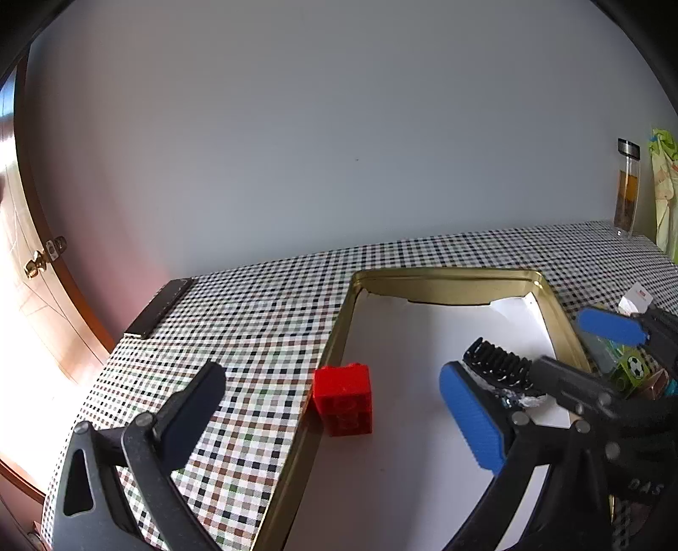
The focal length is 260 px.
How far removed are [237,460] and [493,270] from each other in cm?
27.8

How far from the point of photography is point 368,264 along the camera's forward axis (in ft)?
1.19

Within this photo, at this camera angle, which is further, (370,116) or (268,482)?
(370,116)

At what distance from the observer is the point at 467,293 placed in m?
0.23

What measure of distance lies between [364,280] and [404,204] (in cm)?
19.8

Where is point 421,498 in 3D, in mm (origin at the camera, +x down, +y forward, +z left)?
(127, 113, -55)

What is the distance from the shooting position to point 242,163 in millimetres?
357

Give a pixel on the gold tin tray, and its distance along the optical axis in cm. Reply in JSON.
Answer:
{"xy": [445, 282], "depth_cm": 23.5}

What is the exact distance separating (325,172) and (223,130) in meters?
0.18

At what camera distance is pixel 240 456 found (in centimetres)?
16.5

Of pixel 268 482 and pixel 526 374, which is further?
pixel 268 482

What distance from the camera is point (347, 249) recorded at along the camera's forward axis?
1.362 ft

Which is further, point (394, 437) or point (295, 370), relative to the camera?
point (295, 370)

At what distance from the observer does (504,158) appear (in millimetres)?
310

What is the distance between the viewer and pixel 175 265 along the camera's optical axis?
0.47 m

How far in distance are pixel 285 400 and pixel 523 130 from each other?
0.50 metres

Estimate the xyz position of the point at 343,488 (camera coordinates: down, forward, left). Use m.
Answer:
(0.126, 0.129, -0.008)

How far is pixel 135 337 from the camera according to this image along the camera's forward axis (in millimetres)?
322
